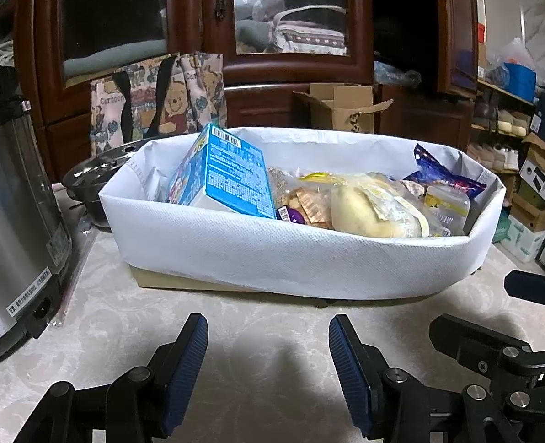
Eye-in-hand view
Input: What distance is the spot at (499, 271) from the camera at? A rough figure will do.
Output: 23 centimetres
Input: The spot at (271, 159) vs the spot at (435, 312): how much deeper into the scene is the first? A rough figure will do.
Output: 9 centimetres
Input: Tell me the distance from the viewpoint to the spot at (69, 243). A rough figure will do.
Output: 24 centimetres
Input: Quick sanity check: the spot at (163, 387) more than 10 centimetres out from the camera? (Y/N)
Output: N
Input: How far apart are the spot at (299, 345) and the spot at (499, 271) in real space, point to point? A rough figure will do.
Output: 24 centimetres
